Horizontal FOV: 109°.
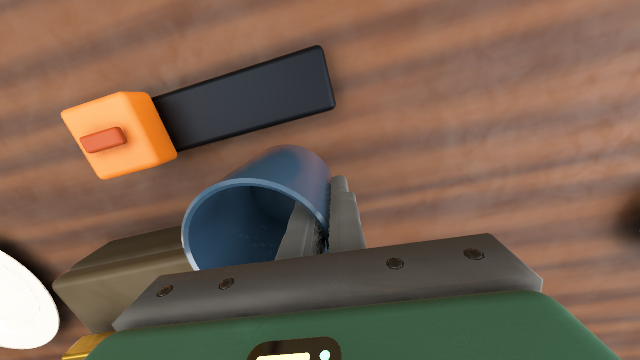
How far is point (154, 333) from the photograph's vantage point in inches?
2.27

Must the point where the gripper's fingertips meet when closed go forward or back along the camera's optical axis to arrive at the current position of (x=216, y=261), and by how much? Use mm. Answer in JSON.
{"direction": "back", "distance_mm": 36}

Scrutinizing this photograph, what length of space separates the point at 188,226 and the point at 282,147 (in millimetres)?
89

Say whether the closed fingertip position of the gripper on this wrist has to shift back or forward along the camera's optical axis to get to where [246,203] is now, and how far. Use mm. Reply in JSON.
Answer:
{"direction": "forward", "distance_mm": 20}

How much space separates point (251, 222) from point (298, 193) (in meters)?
0.104

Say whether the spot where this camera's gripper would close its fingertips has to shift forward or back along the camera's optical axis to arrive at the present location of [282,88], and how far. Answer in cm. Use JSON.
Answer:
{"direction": "forward", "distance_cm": 3.8}

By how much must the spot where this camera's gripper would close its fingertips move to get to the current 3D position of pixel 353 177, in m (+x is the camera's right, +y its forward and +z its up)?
(0.032, 0.088, 0.012)

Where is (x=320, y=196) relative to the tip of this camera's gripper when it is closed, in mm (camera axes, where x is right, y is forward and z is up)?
(-7, -51, -1)

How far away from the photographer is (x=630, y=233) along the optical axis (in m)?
0.277

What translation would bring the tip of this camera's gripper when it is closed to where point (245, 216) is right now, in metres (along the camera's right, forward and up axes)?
(-0.071, 0.012, -0.022)

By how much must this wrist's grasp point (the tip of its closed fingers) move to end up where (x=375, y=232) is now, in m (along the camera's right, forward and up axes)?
(0.064, 0.112, -0.058)

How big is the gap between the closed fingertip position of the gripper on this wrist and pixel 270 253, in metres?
0.068

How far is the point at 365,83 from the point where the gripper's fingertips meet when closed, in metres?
0.127

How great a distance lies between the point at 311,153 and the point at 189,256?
112mm

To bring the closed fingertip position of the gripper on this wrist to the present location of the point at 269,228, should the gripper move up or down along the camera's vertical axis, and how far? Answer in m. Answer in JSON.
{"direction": "down", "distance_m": 0.035}

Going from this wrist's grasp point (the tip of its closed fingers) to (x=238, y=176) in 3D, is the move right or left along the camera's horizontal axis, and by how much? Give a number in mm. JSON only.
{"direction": "left", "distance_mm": 49}

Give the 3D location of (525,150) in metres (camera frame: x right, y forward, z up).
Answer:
(0.223, 0.251, 0.032)

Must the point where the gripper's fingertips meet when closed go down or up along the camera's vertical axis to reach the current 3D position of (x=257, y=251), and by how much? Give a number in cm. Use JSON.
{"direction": "down", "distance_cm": 4.7}

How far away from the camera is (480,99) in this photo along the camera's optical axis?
0.237 m

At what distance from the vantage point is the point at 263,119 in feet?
0.768
